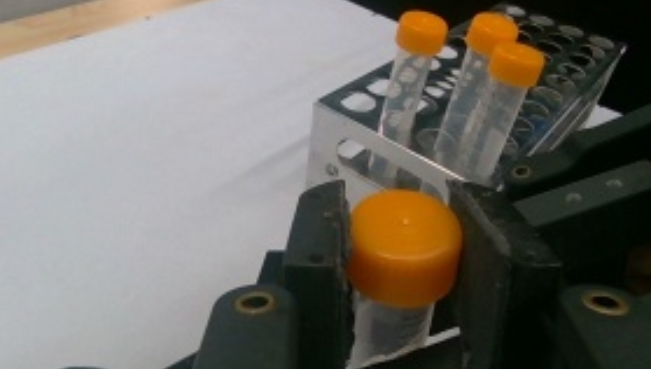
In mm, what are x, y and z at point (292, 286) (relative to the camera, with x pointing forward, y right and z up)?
(77, -5, -16)

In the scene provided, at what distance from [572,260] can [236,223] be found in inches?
7.90

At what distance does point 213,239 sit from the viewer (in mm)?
282

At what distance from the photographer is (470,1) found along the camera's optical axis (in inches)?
42.60

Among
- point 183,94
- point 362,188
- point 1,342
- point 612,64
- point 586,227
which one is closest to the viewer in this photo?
point 586,227

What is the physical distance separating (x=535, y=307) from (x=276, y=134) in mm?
303

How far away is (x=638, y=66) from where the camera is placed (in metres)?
0.899

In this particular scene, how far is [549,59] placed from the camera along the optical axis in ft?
1.103

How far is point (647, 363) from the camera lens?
56 millimetres

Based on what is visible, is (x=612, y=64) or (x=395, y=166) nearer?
(x=395, y=166)

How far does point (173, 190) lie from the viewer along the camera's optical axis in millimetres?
310

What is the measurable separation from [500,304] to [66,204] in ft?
0.906

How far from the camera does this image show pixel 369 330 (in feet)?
0.340

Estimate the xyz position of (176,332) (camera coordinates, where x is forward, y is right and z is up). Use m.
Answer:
(0.235, -0.070, -0.069)

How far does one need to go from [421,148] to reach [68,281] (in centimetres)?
18.5

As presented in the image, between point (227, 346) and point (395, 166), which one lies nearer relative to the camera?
point (227, 346)

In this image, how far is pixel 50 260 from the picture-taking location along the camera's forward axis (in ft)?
0.850

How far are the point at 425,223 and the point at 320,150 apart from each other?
18.0 cm

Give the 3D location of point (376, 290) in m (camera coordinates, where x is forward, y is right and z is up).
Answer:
(0.095, 0.010, -0.020)

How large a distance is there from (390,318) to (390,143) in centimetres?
15.8

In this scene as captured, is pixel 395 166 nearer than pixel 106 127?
Yes

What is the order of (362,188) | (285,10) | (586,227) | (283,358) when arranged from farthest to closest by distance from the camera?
(285,10) > (362,188) > (586,227) > (283,358)

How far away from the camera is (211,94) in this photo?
0.397 meters
